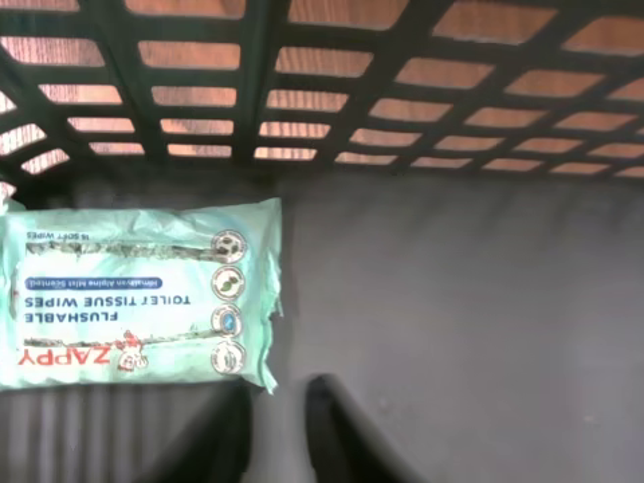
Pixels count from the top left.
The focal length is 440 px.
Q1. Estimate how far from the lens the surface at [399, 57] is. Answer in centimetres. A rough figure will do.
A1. 12 cm

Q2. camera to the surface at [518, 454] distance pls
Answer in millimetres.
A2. 227 mm

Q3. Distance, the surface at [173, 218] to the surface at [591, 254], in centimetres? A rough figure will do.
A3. 22 cm

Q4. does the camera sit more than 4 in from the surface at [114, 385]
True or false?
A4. true

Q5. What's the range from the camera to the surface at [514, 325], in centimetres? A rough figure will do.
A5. 23 cm

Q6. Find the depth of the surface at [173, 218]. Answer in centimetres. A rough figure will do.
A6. 17 cm

